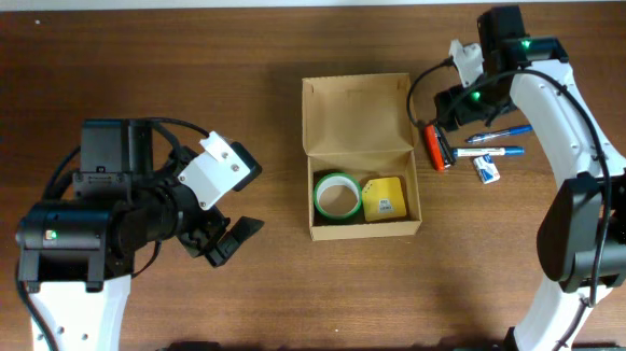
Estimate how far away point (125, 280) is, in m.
0.42
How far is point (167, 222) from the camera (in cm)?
50.2
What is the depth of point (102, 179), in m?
0.44
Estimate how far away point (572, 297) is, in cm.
54.8
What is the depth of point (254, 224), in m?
0.58
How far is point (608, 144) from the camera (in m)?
0.52
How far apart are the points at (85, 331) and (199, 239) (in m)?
0.18
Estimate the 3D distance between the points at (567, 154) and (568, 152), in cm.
0.3
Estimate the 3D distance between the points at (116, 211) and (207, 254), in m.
0.18
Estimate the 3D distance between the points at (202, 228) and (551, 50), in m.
0.47
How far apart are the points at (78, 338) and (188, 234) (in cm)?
19.0
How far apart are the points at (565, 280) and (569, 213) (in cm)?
8.0
